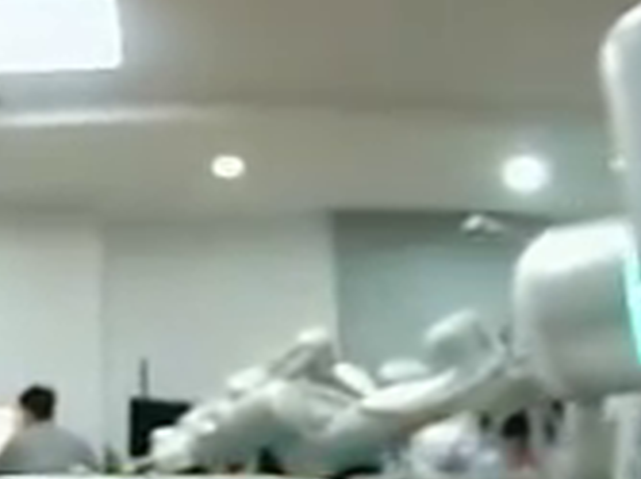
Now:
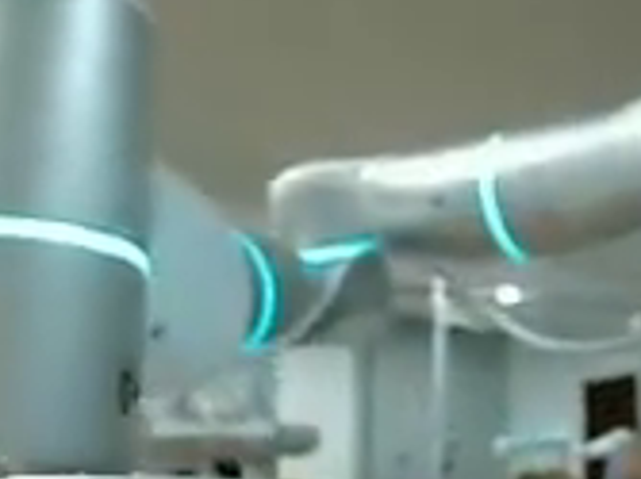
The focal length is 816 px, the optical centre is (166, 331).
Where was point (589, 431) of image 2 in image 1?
out of view
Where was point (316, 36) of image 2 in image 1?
out of view
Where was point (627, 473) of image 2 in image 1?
out of view
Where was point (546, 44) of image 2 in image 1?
out of view
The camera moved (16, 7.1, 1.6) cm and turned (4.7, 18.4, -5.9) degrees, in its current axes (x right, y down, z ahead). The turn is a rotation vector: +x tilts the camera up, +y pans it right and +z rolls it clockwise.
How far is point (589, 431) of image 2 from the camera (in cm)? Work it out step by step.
Match in image 1: out of view, so can't triangulate
Depth ≈ 464.4 cm
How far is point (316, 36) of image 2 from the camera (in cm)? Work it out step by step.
Match in image 1: out of view, so can't triangulate
Depth ≈ 278.6 cm
